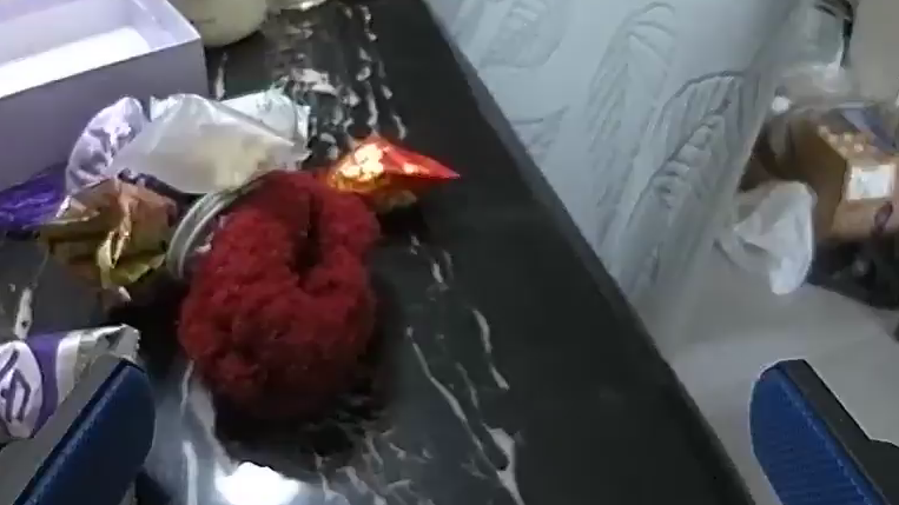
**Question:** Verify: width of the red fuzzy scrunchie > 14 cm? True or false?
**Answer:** False

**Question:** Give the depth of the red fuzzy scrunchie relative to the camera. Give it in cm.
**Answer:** 23.4

